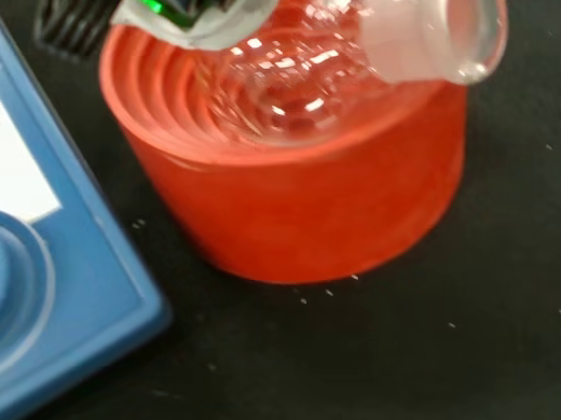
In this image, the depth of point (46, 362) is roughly 145 millimeters.
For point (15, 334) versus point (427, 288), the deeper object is point (427, 288).
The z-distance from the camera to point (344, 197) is 152 millimeters.
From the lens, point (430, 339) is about 160 millimeters away.
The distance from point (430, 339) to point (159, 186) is 78 millimeters.
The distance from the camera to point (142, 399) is 164 millimeters.
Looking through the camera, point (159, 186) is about 169 millimeters away.
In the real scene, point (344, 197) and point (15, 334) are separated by 78 millimeters, point to point.
